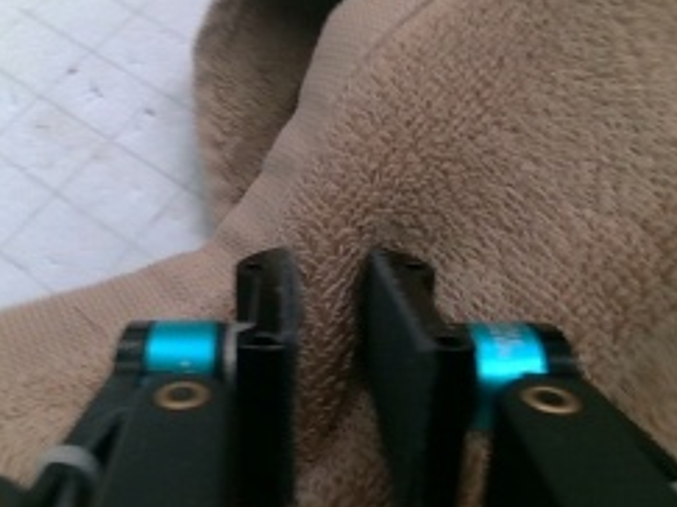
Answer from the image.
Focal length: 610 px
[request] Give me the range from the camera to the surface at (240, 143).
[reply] I'd say 151 millimeters.
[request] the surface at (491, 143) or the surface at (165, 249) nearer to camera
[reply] I'd say the surface at (491, 143).
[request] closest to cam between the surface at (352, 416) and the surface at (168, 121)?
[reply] The surface at (352, 416) is nearer the lens.
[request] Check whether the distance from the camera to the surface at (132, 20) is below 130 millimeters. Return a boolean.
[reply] False
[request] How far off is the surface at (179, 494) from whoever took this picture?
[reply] Depth: 53 millimeters.
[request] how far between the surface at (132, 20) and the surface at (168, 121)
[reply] Roughly 38 millimeters in a straight line.
